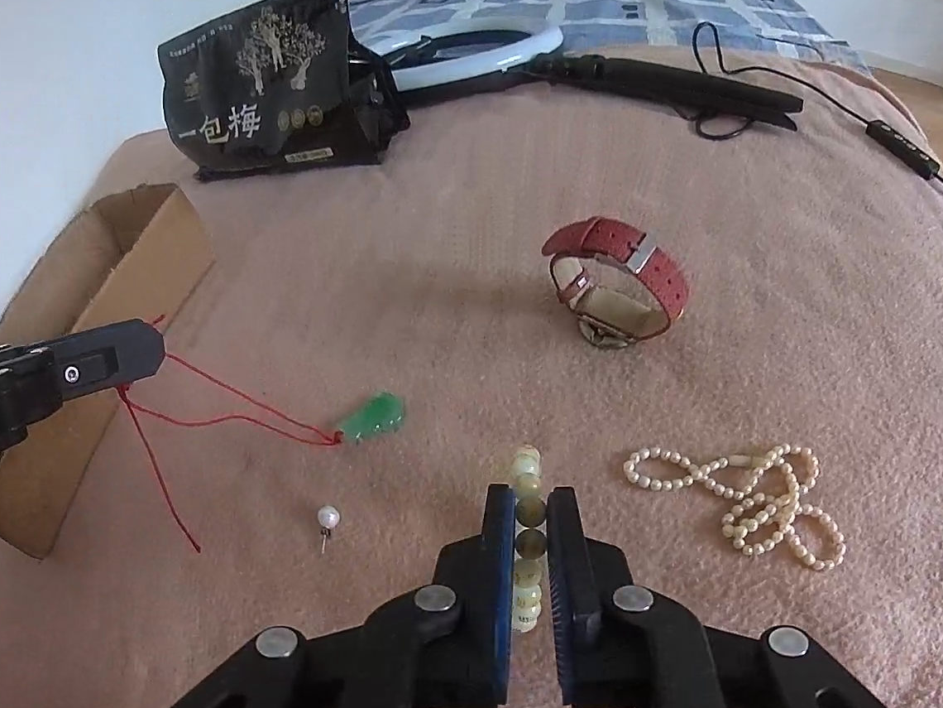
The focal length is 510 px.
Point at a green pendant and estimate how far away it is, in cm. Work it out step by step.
Pixel: (381, 416)
Edges: (344, 440), (402, 401)
Size in pixels = sqrt((402 - 344)^2 + (440 - 401)^2) = 70 px
Real size: about 3.1 cm
Distance from the camera = focal length * real size / size in pixels = 510 * 3.1 / 70 = 22.6 cm
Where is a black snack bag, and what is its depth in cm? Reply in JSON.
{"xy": [275, 86], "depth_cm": 32.9}
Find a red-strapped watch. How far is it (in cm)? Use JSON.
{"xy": [610, 318], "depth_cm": 22.5}
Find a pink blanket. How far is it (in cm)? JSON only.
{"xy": [854, 322], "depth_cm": 21.1}
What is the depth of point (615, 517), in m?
0.178
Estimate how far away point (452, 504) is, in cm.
19.0
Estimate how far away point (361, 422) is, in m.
0.214
